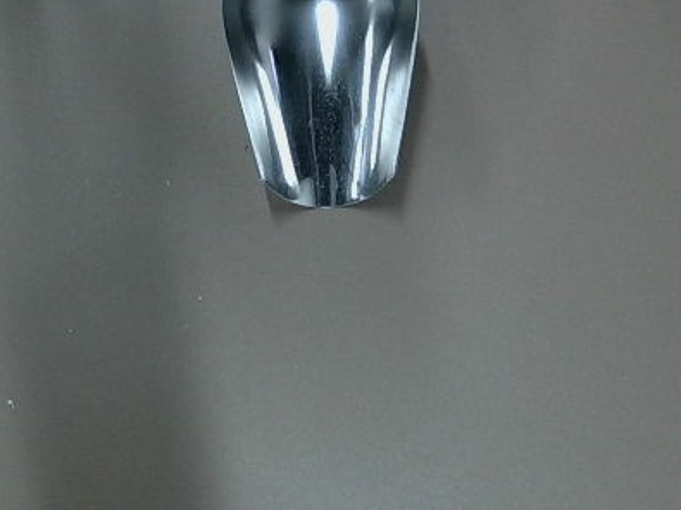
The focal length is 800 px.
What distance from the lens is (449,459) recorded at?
16.35 inches

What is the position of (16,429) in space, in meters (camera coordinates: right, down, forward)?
(-0.170, 0.092, 0.414)

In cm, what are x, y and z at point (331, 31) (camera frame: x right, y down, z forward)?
(-0.4, -11.0, 38.7)

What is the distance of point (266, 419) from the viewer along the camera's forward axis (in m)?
0.415

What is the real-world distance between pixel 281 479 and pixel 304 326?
0.078m

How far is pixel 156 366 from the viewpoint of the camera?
1.362ft

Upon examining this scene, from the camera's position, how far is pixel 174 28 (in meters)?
0.419

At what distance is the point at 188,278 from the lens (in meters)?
0.416

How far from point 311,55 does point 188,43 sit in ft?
0.248

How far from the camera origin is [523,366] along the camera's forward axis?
1.367ft

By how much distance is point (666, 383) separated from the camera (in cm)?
41.7

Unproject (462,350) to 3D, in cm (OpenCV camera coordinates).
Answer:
(6.2, 4.8, 41.7)

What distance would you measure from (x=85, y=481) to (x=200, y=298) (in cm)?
11.2

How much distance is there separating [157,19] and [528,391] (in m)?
0.275

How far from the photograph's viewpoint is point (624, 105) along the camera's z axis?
0.420m

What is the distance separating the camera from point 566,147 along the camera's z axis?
419mm

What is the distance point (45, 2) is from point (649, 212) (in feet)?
1.110

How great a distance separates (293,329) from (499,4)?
7.96 inches
